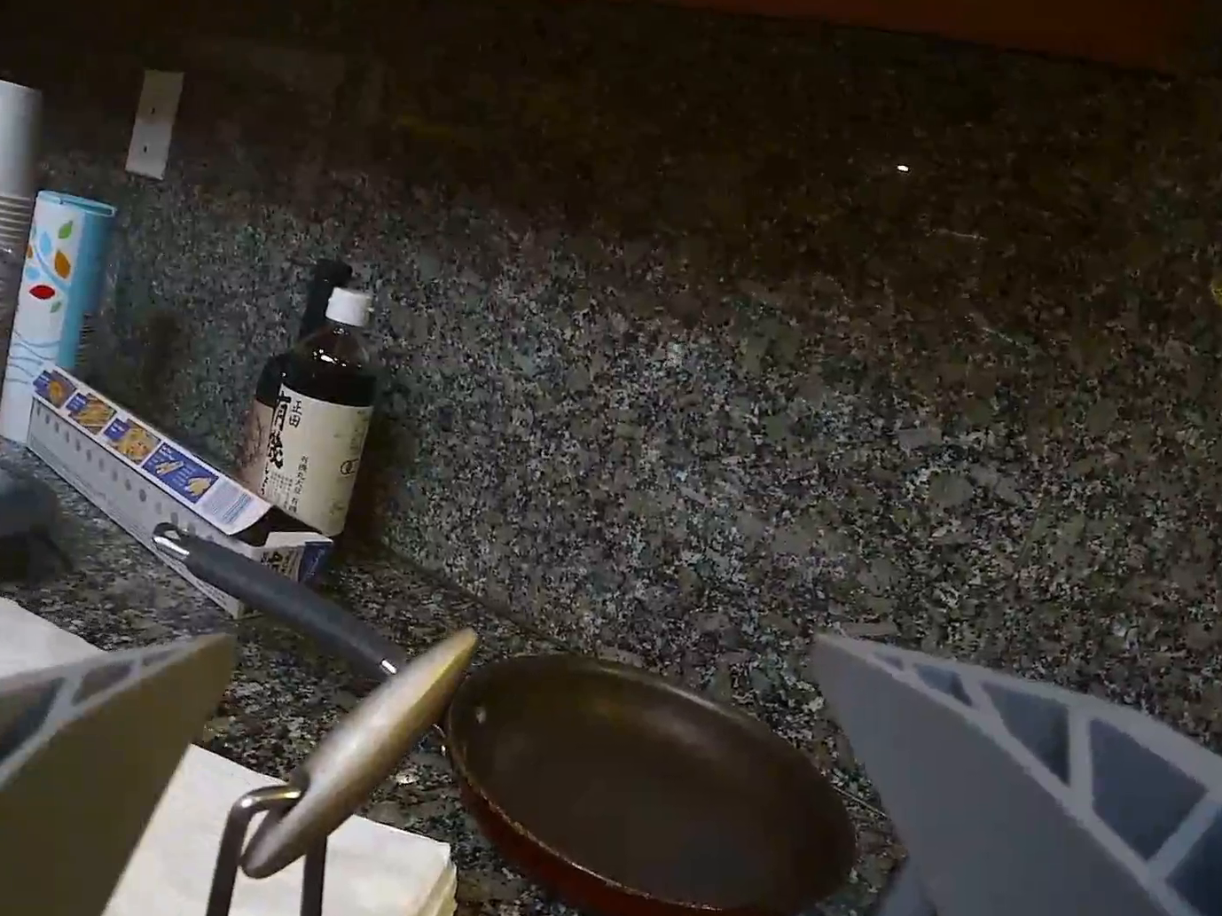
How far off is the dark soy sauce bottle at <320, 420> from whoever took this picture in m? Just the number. 0.601
